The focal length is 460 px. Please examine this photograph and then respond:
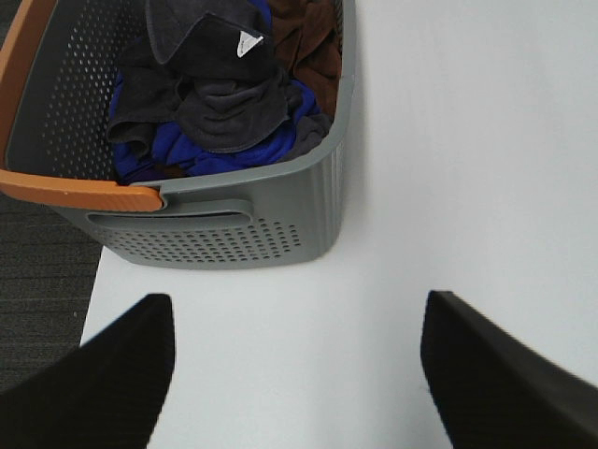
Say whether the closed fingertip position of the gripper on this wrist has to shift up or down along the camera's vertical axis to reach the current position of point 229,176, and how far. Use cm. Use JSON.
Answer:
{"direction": "up", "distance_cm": 4.9}

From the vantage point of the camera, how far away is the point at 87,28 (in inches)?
18.02

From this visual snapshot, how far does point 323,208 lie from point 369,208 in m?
0.133

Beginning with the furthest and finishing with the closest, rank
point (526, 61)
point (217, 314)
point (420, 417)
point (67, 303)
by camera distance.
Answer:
1. point (67, 303)
2. point (526, 61)
3. point (217, 314)
4. point (420, 417)

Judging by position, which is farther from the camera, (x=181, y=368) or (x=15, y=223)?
(x=15, y=223)

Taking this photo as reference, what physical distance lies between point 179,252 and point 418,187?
0.811 feet

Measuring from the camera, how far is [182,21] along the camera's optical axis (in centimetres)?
46.1

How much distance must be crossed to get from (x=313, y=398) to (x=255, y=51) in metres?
0.306

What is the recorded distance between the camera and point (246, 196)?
30.9cm

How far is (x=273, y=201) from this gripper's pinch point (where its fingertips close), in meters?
0.201

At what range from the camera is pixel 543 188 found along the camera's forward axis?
1.519 ft

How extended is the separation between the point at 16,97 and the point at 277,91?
0.216m

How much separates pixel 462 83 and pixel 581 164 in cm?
15.3

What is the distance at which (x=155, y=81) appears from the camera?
1.564 feet

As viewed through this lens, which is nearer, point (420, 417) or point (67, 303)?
point (420, 417)

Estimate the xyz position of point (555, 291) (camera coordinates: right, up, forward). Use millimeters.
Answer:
(230, -78, 414)

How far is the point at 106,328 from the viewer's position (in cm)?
9.6

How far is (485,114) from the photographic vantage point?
0.513 meters

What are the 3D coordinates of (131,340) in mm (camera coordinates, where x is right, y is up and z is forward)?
(-33, -27, 91)

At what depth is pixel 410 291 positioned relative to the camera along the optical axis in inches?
16.87

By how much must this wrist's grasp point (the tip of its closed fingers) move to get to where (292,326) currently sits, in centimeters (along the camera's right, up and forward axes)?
(-0.4, -8.2, 30.5)

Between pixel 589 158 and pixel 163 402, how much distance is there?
49.7 centimetres

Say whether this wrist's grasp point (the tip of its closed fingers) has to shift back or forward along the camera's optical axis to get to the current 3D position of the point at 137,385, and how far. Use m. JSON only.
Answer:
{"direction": "back", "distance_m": 0.025}

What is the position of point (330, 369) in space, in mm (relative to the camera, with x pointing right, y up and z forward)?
(29, -144, 405)

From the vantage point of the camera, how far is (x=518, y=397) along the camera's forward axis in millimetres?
75

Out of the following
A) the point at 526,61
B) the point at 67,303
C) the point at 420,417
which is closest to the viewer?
the point at 420,417

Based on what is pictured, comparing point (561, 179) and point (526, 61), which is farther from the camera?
point (526, 61)
